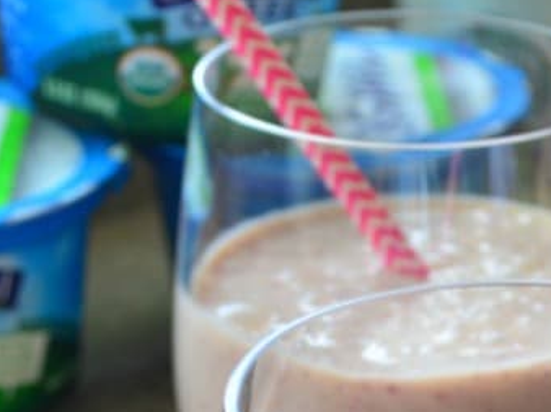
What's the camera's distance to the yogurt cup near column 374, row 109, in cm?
Somewhere near 68.8cm.
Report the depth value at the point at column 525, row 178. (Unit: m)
The depth is 0.567m.
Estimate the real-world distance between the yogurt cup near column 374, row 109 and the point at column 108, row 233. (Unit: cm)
12.7cm or so.
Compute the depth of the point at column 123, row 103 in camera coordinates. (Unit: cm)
67.3cm, roughly.
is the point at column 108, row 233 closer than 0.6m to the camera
No.
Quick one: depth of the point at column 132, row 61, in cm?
Somewhere near 66.7cm.
